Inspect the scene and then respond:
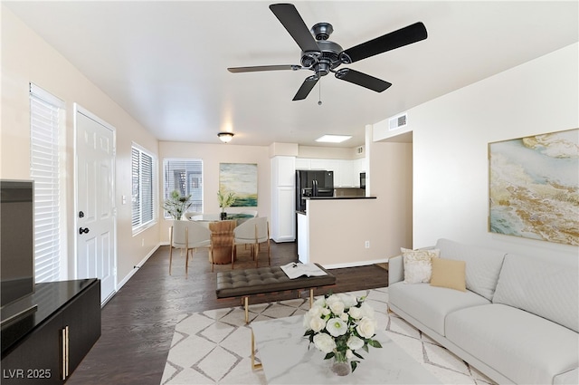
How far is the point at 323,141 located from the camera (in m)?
6.33

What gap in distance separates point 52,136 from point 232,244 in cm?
287

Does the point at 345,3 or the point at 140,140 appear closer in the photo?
the point at 345,3

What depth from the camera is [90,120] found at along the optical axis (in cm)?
289

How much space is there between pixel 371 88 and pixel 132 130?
152 inches

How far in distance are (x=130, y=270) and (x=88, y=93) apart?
262 centimetres

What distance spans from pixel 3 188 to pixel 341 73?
2141 mm

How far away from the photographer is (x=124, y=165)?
3930 mm

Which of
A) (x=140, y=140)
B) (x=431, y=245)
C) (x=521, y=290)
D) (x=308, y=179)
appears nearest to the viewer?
(x=521, y=290)

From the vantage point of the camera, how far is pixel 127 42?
2.04 meters

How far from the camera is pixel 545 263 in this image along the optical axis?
2.11m

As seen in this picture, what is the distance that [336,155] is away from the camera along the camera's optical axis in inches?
278

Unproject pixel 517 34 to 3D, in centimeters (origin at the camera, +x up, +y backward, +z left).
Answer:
(121, -201, -175)

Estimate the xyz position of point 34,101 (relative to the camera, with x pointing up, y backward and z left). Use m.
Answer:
(0.72, -2.07, 2.02)

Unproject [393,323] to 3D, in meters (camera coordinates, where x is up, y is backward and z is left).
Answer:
(-1.33, -2.66, -1.06)

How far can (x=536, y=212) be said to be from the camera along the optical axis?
7.92 feet

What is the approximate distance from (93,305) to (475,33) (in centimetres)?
337

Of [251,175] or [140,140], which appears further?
[251,175]

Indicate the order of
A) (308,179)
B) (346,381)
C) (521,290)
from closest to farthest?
(346,381), (521,290), (308,179)

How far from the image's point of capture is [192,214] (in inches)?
218

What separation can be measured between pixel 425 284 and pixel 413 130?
7.46 feet

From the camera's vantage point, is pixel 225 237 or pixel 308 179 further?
pixel 308 179

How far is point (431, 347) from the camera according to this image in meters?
2.26
